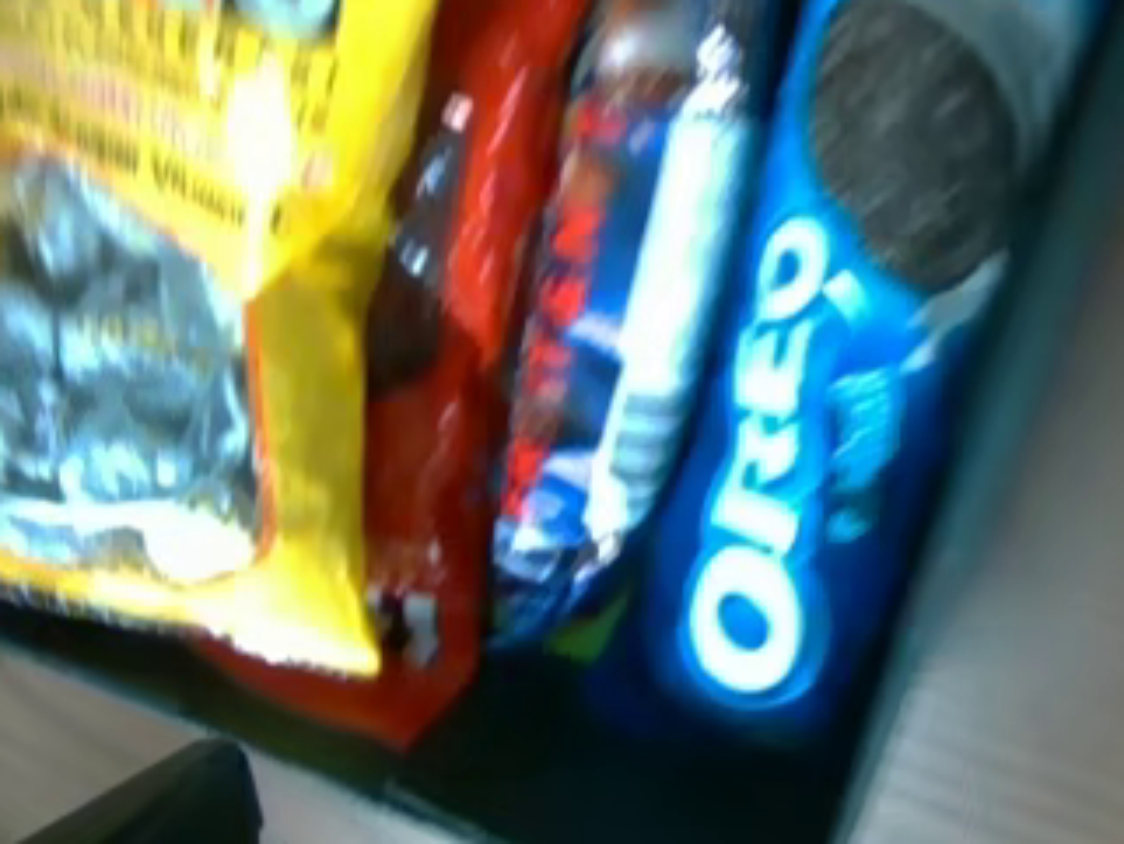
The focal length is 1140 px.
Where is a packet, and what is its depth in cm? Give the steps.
Position in the image: (674, 68)
Opposite edges: (546, 213), (727, 254)
Apparent size = sqrt((727 - 546)^2 + (254 - 213)^2) = 186 px
True size: about 3.1 cm
Depth = focal length * true size / apparent size = 1140 * 3.1 / 186 = 19.0 cm
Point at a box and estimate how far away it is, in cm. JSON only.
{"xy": [705, 838], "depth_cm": 20.2}
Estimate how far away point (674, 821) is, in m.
0.205
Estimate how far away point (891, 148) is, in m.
0.165
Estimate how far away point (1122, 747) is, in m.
0.244
